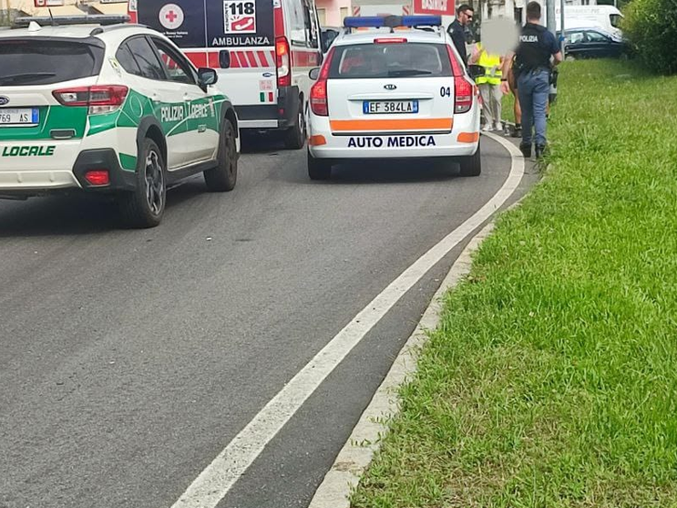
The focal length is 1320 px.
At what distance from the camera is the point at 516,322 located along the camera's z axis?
21.5 feet

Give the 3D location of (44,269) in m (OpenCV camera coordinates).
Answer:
(-2.09, 0.11, 9.54)

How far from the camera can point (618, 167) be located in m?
12.2

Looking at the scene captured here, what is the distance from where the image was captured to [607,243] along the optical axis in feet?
28.0

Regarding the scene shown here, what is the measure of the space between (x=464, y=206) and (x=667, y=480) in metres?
7.92

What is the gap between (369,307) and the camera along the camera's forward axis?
7.78 m

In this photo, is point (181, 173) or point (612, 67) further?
point (612, 67)

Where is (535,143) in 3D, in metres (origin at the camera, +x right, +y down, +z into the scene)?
(2.34, -1.31, 15.68)

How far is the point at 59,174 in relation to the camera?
10.7 meters

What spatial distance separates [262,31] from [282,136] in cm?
259

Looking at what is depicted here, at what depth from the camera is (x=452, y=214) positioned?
11.6m

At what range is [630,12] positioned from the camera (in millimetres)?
38286

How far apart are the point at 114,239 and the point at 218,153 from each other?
115 inches

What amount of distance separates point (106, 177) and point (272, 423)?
5.57 m

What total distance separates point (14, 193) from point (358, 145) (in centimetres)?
431

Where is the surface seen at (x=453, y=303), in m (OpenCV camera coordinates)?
(0.62, 0.27, 7.13)

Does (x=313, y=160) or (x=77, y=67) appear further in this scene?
(x=313, y=160)

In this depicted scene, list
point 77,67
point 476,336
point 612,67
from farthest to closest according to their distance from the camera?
point 612,67 > point 77,67 > point 476,336

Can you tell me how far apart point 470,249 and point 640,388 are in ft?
12.3

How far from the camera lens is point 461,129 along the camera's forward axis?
554 inches

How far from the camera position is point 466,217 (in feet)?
37.4

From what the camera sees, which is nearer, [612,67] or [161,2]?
[161,2]

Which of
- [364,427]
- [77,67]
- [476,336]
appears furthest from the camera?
[77,67]
